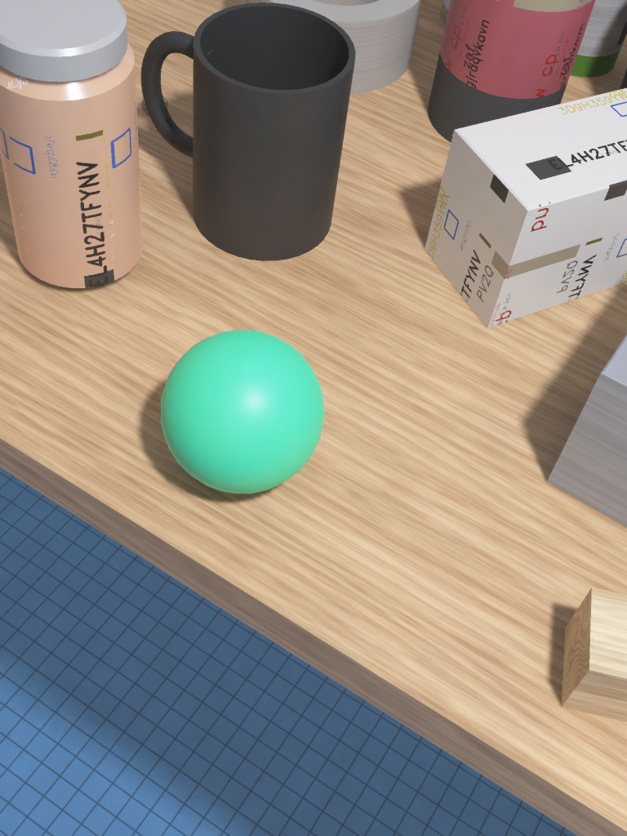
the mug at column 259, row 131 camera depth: 45.2 centimeters
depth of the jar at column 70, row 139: 41.4 centimeters
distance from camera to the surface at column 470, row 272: 49.7 centimeters
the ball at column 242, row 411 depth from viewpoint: 37.6 centimeters
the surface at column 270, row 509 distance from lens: 42.1 centimeters
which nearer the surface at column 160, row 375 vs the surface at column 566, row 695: The surface at column 566, row 695
